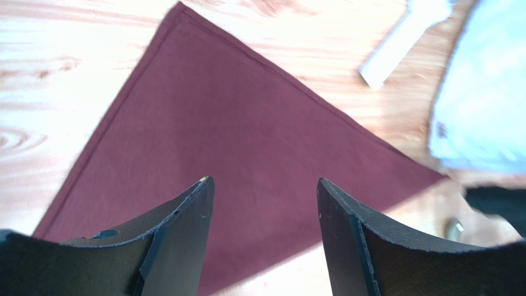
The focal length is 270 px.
> What's the forward offset of the maroon cloth napkin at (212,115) from the fingertips along the tool axis? Give it in millimeters. Just the number.
163
> Align with the maroon cloth napkin: left or right?
left
